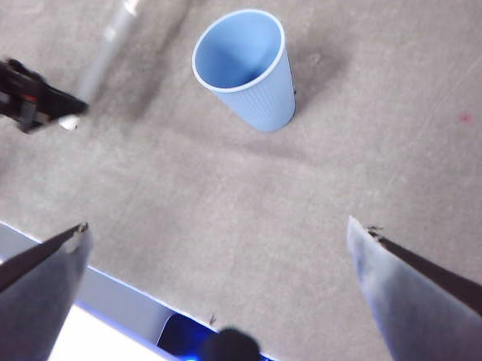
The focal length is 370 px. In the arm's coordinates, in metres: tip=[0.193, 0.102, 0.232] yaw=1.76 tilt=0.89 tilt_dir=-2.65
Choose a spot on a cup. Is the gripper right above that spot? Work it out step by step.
Cup: at (239, 62)
Where the gripper would land: (309, 303)
Offset right in the picture: about -0.039 m
Offset up in the picture: about 0.222 m
Picture right, in the arm's axes = (cos(yaw), sin(yaw)) = (cos(1.76), sin(1.76)) = (-0.188, 0.982)
Picture up, in the arm's axes = (-sin(yaw), cos(yaw)) = (-0.982, -0.188)
Move = offset right * picture right + offset up * picture up = -0.039 * (-0.188, 0.982) + 0.222 * (-0.982, -0.188) = (-0.211, -0.080) m
Goal = tip + move = (0.193, 0.102) + (-0.211, -0.080) = (-0.018, 0.022) m
Length of the move = sqrt((-0.211)^2 + (-0.080)^2) = 0.226 m
Lined up (within 0.02 m)? 0.226 >= 0.02, so no
